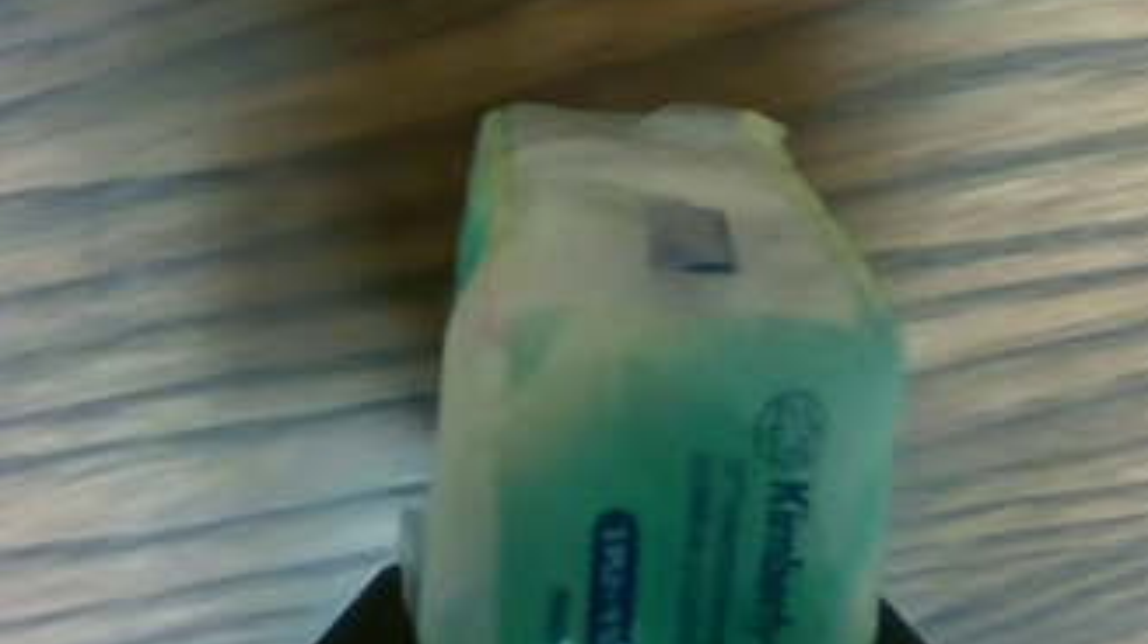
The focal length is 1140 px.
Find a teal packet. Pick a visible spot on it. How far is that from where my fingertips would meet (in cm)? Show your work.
Where the fingertips would meet: pixel (655, 632), depth ≈ 9.5 cm
Teal packet: pixel (673, 355), depth ≈ 6.3 cm
Ahead = object depth - fingertip depth = 6.3 - 9.5 = -3.2 cm
Right of the fingertips ≈ 0.1 cm
Down from the fingertips ≈ -2.7 cm
Straight-line distance = sqrt(ahead^2 + right^2 + down^2) = sqrt((-3.2)^2 + 0.1^2 + (-2.7)^2) = 4.2 cm
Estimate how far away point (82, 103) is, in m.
0.101
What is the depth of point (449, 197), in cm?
10.6
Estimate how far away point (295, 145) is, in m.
0.104
